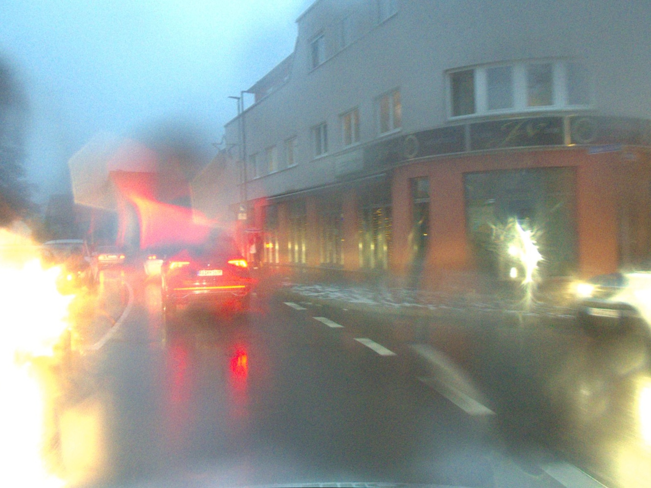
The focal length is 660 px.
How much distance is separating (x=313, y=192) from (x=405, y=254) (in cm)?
802

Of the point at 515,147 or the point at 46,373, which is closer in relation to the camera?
the point at 46,373

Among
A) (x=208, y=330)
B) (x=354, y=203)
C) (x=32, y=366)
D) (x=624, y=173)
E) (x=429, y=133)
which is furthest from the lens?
(x=354, y=203)

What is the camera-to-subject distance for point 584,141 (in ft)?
50.8

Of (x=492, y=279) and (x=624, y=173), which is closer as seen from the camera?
(x=624, y=173)

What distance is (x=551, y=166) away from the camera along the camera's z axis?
67.8 feet

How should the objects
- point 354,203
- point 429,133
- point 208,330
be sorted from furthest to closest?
point 354,203 → point 429,133 → point 208,330

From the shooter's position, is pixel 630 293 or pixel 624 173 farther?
pixel 624 173

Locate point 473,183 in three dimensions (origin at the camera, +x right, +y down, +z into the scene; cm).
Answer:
(435, -170, 1939)

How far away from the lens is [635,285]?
30.6 ft

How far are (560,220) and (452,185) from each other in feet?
11.1

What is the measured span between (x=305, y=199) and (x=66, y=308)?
18.4m

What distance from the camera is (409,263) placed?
20.4 meters

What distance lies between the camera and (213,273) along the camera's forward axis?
13.2 metres

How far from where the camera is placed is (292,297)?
17.0 metres

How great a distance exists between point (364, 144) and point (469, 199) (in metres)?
5.43

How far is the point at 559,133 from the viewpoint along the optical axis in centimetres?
1757

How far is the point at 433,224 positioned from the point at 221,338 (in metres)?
8.37

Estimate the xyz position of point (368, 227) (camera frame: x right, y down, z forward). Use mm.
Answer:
(1490, -544, 22895)

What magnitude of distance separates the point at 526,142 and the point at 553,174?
11.4 feet

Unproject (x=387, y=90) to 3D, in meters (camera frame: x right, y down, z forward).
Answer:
(2.01, -4.73, 21.24)

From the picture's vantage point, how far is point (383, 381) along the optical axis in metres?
7.05

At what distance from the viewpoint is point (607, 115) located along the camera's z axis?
17.9m
